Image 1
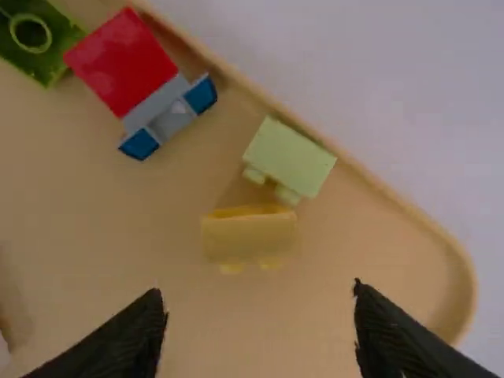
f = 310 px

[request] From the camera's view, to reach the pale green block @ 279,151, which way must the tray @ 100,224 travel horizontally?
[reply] Right
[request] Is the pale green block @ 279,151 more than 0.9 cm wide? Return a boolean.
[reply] True
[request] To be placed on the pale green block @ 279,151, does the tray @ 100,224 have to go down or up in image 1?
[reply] Up
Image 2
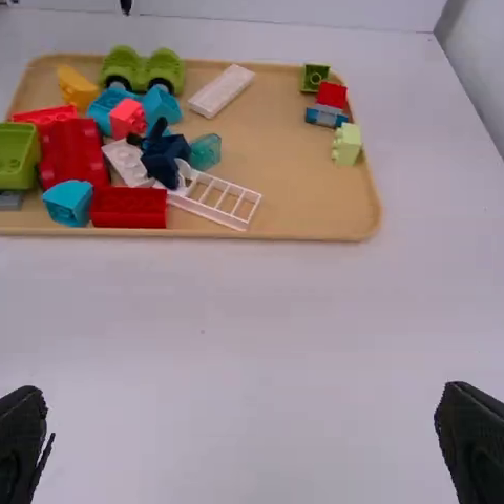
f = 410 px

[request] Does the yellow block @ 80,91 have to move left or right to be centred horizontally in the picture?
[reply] Right
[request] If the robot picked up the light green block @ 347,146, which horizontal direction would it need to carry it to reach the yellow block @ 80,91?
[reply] Left
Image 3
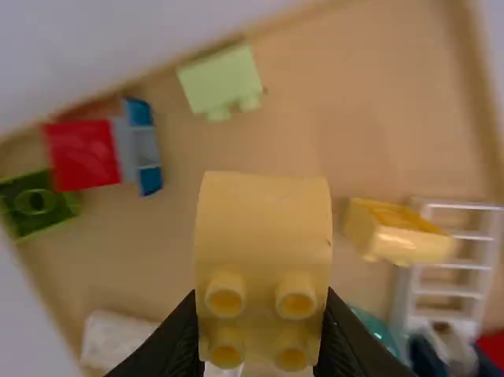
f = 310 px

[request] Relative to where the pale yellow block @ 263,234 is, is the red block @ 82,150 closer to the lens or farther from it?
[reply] Farther
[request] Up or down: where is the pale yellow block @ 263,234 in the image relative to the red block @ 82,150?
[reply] Down
